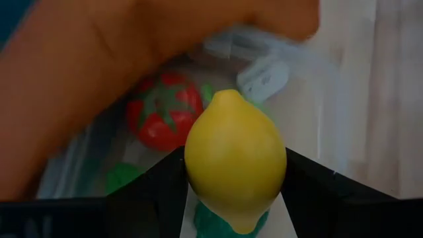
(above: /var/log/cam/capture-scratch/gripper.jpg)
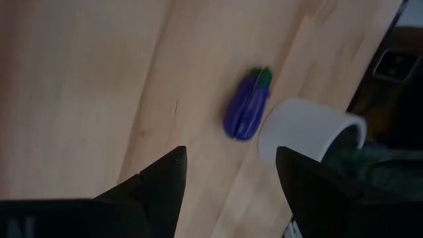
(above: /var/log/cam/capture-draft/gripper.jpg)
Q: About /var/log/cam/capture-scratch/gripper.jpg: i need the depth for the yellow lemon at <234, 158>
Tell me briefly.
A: The yellow lemon at <234, 158> sits 3.1in from the camera.
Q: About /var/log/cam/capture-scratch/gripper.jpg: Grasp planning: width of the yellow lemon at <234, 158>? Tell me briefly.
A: The width of the yellow lemon at <234, 158> is 1.8in.
